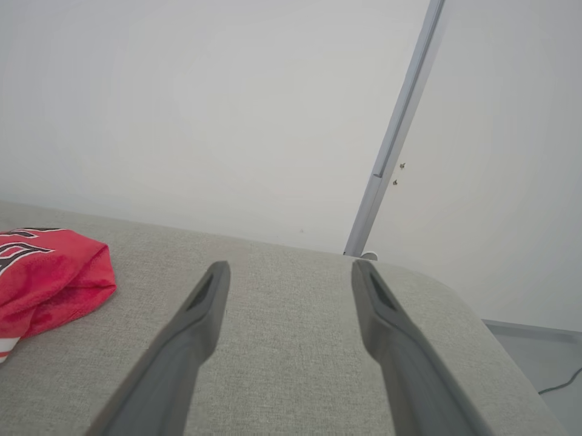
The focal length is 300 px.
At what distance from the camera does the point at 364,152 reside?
547 millimetres

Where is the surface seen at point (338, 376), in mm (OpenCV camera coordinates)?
(41, 137, 258)

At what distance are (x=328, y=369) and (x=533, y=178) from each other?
0.68 meters

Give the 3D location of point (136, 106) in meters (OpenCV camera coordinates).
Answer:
(-0.250, -0.181, 0.473)

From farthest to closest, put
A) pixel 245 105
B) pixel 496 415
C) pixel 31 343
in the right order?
pixel 245 105
pixel 496 415
pixel 31 343

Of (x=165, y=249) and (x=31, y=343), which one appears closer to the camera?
(x=31, y=343)

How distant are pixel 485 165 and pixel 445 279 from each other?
30.1cm

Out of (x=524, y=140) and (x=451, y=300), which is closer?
(x=451, y=300)

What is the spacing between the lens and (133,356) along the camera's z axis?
226 millimetres

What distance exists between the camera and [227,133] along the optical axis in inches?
20.01

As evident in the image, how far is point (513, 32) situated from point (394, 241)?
45.8 centimetres

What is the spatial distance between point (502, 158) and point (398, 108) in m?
0.27

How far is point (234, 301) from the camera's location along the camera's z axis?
0.31m

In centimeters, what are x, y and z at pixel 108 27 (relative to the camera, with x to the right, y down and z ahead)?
(-26.8, -28.0, 42.0)

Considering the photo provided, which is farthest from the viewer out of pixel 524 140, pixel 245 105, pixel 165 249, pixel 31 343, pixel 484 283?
pixel 484 283

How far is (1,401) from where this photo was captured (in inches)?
6.99

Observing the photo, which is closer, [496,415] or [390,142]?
[496,415]

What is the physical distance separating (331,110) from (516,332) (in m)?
0.90

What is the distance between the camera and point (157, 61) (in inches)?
17.63

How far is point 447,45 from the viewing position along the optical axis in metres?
0.52

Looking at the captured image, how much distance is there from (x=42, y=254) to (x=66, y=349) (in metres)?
0.07

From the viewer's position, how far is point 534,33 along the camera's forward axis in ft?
1.73

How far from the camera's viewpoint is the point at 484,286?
31.29 inches
